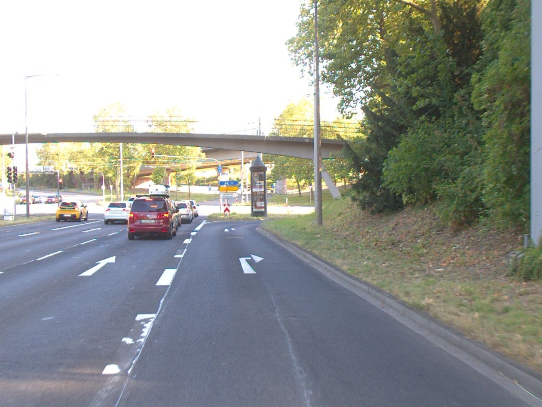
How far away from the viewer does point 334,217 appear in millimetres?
30393

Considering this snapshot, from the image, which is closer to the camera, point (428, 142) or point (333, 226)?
point (428, 142)

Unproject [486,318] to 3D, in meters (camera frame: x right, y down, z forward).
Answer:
(2.37, 1.21, 7.25)

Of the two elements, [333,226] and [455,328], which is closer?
[455,328]

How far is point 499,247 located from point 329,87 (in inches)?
821

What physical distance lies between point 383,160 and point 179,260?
31.9 feet

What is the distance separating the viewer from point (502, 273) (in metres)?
10.8

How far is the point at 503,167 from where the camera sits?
12375 millimetres

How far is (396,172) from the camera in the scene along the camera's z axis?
19.7 m

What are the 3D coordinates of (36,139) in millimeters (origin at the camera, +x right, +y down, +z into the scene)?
(-19501, -5100, 54749)

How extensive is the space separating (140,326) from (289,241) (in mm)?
14337

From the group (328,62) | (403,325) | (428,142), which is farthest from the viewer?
(328,62)

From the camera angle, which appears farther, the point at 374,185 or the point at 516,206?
the point at 374,185

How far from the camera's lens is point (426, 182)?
2046 centimetres

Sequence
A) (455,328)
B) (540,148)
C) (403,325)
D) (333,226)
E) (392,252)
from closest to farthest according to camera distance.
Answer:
(455,328), (403,325), (540,148), (392,252), (333,226)

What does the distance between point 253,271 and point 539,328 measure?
326 inches

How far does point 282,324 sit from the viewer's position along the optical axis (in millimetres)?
8267

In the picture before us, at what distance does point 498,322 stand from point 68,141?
168 ft

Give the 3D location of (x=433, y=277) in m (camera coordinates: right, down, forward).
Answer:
(2.70, 1.17, 10.89)

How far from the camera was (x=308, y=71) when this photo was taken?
4654 centimetres

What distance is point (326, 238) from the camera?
2123cm

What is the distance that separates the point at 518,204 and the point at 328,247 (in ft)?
22.2

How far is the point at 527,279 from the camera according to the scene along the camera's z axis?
9.84 m
